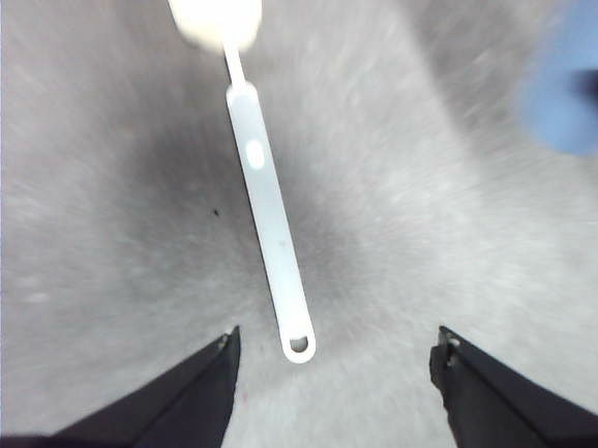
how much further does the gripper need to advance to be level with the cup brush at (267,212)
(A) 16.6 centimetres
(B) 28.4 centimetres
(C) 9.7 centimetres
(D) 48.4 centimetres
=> A
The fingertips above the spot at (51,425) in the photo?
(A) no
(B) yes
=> B
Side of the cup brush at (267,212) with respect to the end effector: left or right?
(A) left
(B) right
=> A
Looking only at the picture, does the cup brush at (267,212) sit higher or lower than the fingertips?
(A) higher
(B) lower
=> A
